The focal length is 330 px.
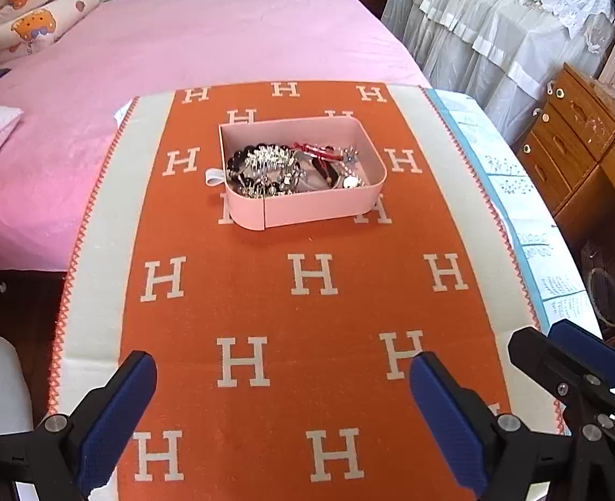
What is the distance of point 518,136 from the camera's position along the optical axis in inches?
48.34

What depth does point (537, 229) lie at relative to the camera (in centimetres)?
40.4

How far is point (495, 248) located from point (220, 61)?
2.792 feet

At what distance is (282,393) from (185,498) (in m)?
0.13

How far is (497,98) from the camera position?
43.96 inches

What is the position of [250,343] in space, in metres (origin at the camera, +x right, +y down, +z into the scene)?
(-0.050, 0.083, 0.289)

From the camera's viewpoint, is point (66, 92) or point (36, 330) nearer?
point (66, 92)

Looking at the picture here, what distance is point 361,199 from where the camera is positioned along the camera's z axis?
1.169 feet

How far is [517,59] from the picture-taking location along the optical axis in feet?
3.09

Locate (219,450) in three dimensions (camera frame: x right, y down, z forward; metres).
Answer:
(-0.071, 0.166, 0.234)

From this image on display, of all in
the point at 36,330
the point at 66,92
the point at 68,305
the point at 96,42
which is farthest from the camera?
the point at 96,42

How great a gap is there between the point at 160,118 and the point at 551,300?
0.62 metres

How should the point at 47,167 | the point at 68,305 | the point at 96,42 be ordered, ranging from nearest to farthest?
the point at 68,305, the point at 47,167, the point at 96,42

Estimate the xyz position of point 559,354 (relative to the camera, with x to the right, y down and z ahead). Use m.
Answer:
(0.105, 0.042, 0.104)

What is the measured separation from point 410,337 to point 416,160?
0.26 metres

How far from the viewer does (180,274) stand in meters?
0.32

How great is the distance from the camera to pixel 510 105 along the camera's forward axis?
1111mm

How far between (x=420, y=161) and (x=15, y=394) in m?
0.77

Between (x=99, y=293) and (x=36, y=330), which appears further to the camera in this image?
(x=36, y=330)

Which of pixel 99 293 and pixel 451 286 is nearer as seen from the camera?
pixel 99 293

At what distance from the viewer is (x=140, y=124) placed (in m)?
0.45

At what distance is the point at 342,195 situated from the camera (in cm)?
34.2

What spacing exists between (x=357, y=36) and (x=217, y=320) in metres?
1.10
